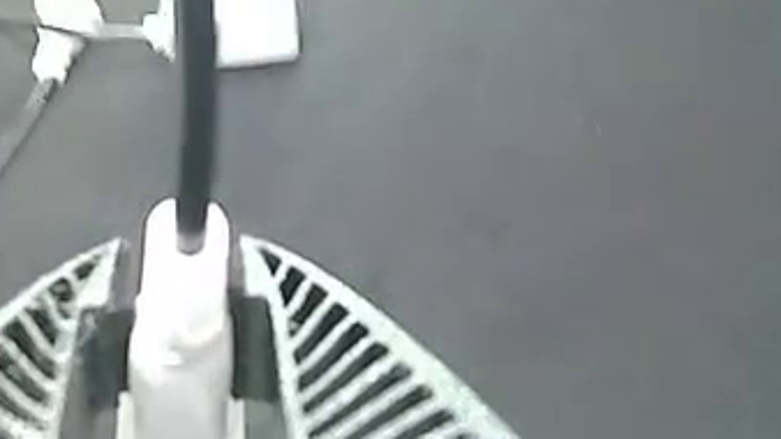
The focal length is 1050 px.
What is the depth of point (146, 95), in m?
0.403
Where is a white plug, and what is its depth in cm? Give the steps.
Position in the image: (179, 435)
Edge pixels: (128, 359), (232, 359)
Span in pixels = 232 - 128 = 104 px
Real span ≈ 1.2 cm
Depth = focal length × real span / span in pixels = 1050 × 1.2 / 104 = 12.1 cm
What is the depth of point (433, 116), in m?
0.357
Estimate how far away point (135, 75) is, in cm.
41.3
